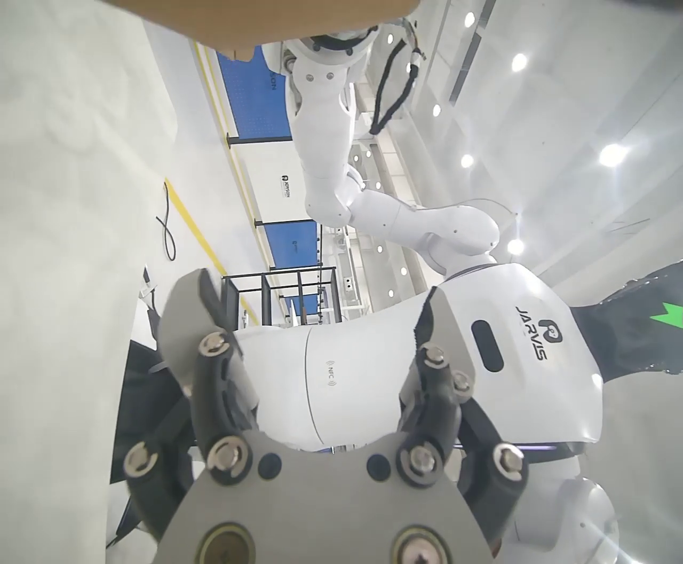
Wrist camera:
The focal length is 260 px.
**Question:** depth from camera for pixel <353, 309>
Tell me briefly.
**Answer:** 5.088 metres or so.

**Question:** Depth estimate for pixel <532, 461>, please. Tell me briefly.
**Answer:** About 0.321 metres.

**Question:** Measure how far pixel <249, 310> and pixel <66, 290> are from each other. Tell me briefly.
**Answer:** Straight line: 3.163 metres.

